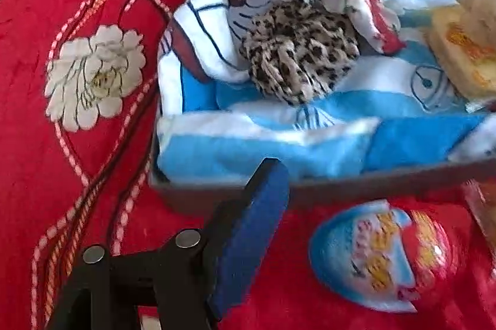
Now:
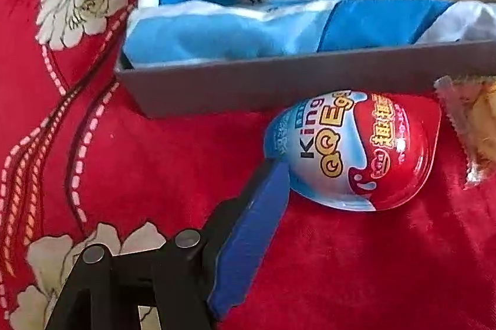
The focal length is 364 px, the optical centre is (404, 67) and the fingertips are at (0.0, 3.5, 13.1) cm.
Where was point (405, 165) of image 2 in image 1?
[446, 277]
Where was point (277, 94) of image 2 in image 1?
[317, 203]
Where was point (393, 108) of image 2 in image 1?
[434, 228]
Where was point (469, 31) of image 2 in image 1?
out of view
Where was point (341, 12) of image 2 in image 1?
[382, 136]
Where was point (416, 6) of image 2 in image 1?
[451, 125]
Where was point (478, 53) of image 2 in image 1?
out of view
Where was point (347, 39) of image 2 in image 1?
[387, 160]
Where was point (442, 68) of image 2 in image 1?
[471, 176]
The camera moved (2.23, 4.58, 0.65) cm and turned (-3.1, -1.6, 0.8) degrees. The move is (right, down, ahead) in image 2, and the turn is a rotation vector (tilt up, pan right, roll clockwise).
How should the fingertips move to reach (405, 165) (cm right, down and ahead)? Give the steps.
In image 1: (446, 277)
Lens distortion: too large to triangulate
Depth by eye ≈ 13.6 cm
Right of the camera = (x - centre x) * depth / focal length = (405 - 404) * 13.6 / 364 = 0.0 cm
Down from the camera = (y - centre y) * depth / focal length = (165 - 67) * 13.6 / 364 = 3.7 cm
From the fingertips = (right, down, depth) - fingertips = (0.0, 3.7, 13.6) - (0.0, 3.5, 13.1) = (0.0, 0.2, 0.5) cm
Between the fingers? yes
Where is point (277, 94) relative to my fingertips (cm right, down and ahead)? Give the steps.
In image 1: (317, 203)
Lens distortion: too large to triangulate
Depth by eye ≈ 16.6 cm
Right of the camera ≈ -6.1 cm
Down from the camera ≈ 1.3 cm
From the fingertips = (right, down, depth) - fingertips = (-6.1, 1.3, 16.6) - (0.0, 3.5, 13.1) = (-6.1, -2.2, 3.5) cm
Between the fingers? no
